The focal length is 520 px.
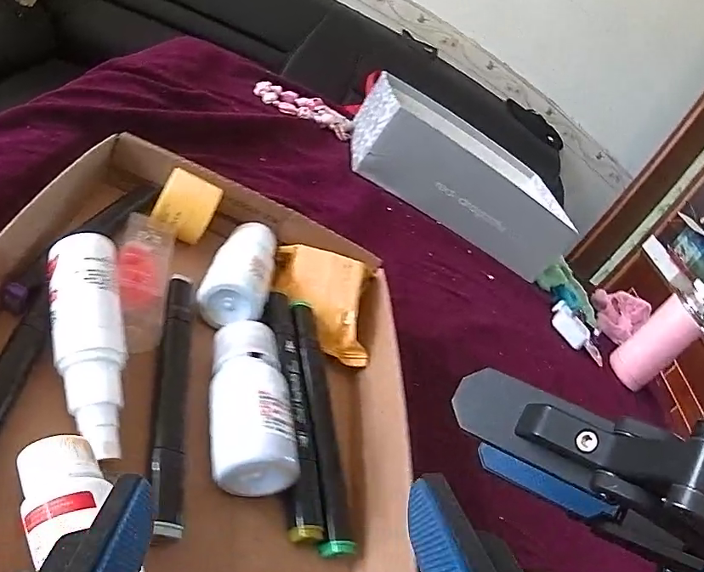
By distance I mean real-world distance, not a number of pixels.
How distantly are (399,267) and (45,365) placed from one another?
328 millimetres

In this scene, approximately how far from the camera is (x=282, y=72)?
4.593 ft

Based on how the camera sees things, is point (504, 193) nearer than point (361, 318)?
No

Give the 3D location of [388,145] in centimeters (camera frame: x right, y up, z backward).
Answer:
(4.3, 15.5, -56.2)

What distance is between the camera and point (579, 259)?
72.62 inches

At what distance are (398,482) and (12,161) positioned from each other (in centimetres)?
28.2

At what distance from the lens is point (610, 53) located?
165.7 cm

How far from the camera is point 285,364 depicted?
0.248 meters

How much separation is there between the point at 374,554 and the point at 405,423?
2.63 inches

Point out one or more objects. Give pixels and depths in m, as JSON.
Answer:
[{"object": "pink cup", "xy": [657, 345], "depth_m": 0.621}, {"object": "cardboard tray", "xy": [389, 502], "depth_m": 0.222}, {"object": "spray bottle", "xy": [88, 332], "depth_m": 0.177}, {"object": "yellow packet", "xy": [334, 298], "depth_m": 0.308}, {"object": "yellow cap", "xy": [190, 205], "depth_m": 0.286}]

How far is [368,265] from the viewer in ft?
1.162

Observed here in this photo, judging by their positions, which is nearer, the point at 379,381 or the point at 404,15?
the point at 379,381

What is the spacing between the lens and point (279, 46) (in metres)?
1.401

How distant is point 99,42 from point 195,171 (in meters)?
1.242

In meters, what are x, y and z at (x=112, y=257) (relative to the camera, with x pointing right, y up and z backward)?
(-0.101, 0.014, -0.205)

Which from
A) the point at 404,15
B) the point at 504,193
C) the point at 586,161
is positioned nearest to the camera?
the point at 504,193

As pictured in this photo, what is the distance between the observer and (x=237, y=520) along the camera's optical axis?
0.624 feet

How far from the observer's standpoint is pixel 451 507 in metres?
0.097
